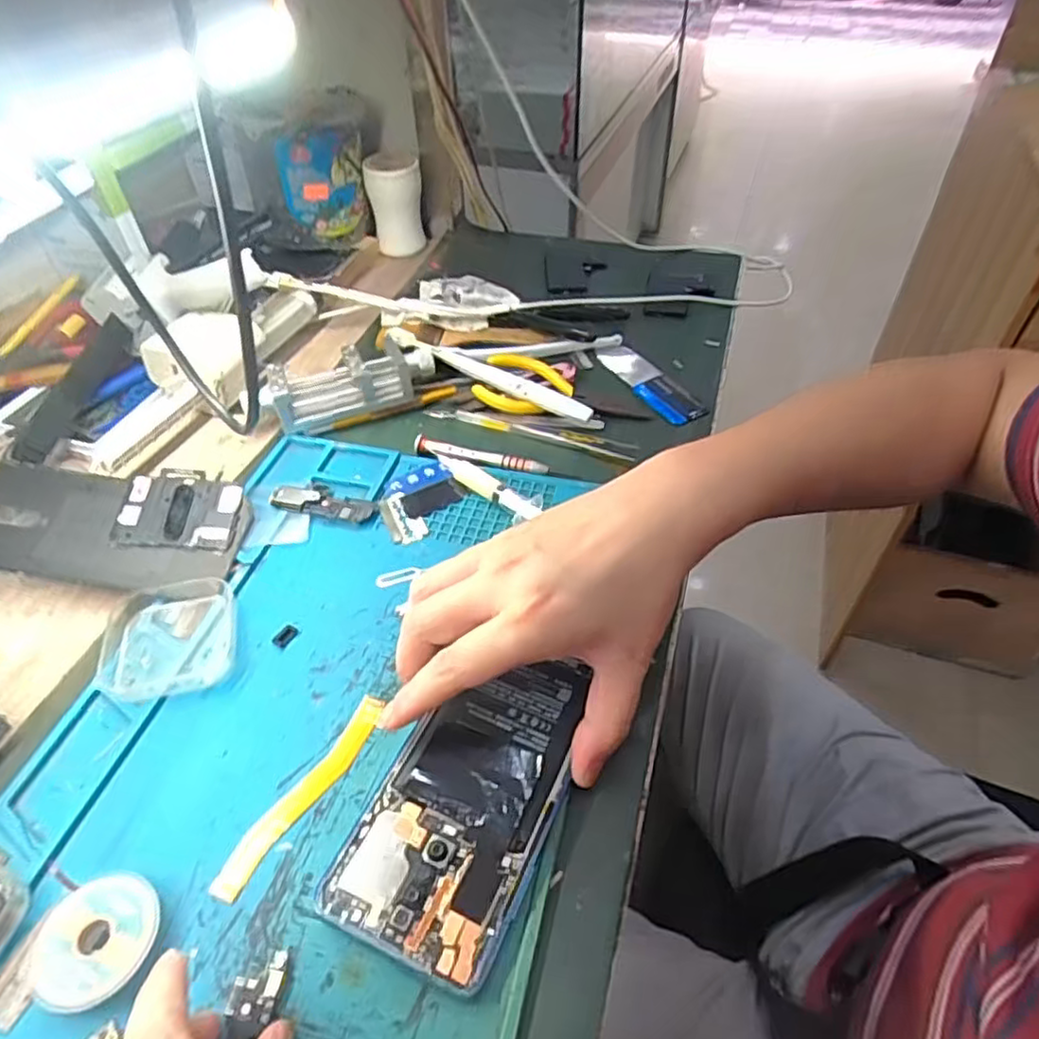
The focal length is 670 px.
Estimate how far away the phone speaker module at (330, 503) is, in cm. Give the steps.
Opposite edges: (273, 490), (378, 514)
True size across the view ~ 6.9 cm
Apparent size = sqrt((378 - 273)**2 + (514 - 490)**2) = 108 px
Depth = focal length * true size / apparent size = 670 * 6.9 / 108 = 42.8 cm
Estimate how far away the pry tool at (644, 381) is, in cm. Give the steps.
Opposite edges: (606, 347), (692, 420)
True size across the view ~ 8.7 cm
Apparent size = sqrt((692 - 606)**2 + (420 - 347)**2) = 113 px
Depth = focal length * true size / apparent size = 670 * 8.7 / 113 = 51.6 cm
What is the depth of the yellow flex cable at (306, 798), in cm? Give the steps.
Opposite edges: (383, 701), (213, 899)
True size across the view ~ 11.9 cm
Apparent size = sqrt((383 - 213)**2 + (899 - 701)**2) = 261 px
Depth = focal length * true size / apparent size = 670 * 11.9 / 261 = 30.5 cm
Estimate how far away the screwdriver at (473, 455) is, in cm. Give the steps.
Opposite edges: (414, 443), (548, 473)
True size across the view ~ 9.3 cm
Apparent size = sqrt((548 - 414)**2 + (473 - 443)**2) = 137 px
Depth = focal length * true size / apparent size = 670 * 9.3 / 137 = 45.5 cm
